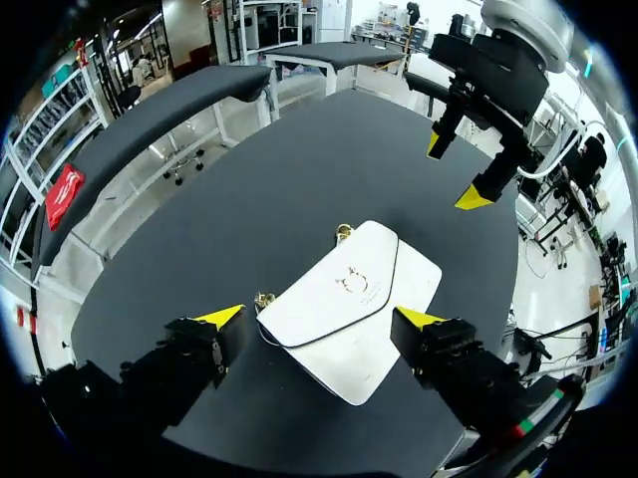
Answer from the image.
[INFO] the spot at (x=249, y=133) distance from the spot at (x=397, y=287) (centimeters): 204
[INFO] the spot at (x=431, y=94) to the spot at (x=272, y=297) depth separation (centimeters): 74
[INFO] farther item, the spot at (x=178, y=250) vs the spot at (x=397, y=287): spot at (x=178, y=250)
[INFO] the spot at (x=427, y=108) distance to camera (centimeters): 121
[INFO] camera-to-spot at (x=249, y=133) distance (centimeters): 180
